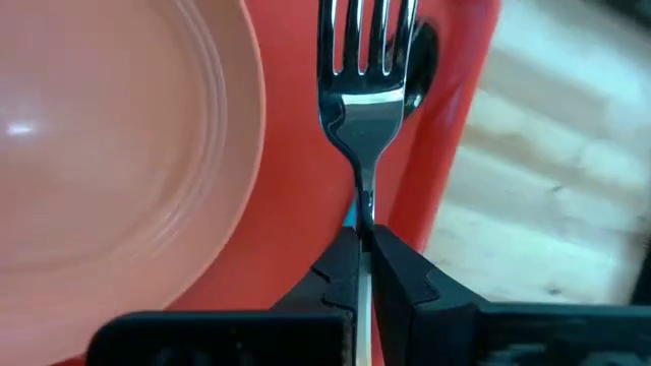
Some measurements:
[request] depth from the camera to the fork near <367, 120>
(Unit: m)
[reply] That's 0.102 metres.
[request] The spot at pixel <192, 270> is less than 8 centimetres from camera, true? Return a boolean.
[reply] false
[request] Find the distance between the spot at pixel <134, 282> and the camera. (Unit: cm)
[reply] Approximately 17.3 centimetres.
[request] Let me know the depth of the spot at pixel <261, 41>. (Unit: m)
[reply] About 0.201 metres from the camera.
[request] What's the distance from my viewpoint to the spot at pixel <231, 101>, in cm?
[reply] Roughly 19.2 centimetres from the viewpoint.
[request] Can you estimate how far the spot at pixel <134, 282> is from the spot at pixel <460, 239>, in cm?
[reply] Straight line: 21.9 centimetres.
